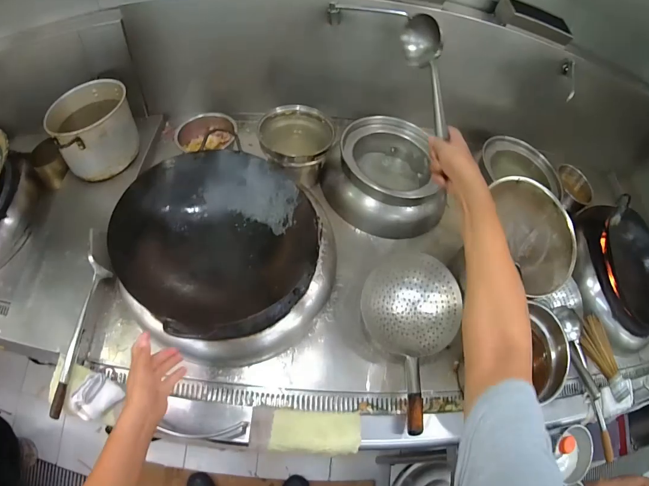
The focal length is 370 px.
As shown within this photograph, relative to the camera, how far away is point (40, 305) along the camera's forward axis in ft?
2.448

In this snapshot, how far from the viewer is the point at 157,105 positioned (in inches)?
47.40

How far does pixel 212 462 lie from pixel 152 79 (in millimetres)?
1526

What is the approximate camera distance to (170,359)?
0.576 meters

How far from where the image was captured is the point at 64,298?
75.9cm

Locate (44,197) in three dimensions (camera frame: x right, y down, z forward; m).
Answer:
(-0.934, -0.161, 0.973)

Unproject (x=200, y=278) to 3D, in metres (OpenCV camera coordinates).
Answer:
(-0.263, 0.077, 0.749)

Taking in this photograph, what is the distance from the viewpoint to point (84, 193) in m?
0.972

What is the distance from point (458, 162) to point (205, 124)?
885 millimetres

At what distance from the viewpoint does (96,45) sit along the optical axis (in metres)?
0.917

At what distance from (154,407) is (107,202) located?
0.727 meters

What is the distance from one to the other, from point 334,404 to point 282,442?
0.155 meters

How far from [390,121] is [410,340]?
0.638m

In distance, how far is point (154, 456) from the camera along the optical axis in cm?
127.6

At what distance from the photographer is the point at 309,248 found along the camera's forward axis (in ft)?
2.681

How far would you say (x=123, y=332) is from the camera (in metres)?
0.821

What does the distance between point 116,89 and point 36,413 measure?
1.567 m

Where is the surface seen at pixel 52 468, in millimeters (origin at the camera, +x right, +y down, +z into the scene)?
(-1253, 1126, 1161)
